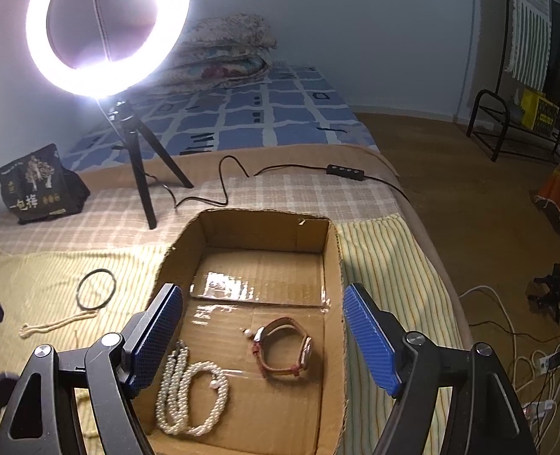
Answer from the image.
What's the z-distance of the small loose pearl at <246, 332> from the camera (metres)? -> 0.254 m
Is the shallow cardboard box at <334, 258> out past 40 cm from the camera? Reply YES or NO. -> NO
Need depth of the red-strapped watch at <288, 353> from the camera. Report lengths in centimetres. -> 23.9 cm
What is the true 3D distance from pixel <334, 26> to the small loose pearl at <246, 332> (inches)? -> 62.7 in
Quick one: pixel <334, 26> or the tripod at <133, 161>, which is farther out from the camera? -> pixel <334, 26>
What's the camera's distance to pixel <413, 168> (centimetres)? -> 109.5 cm
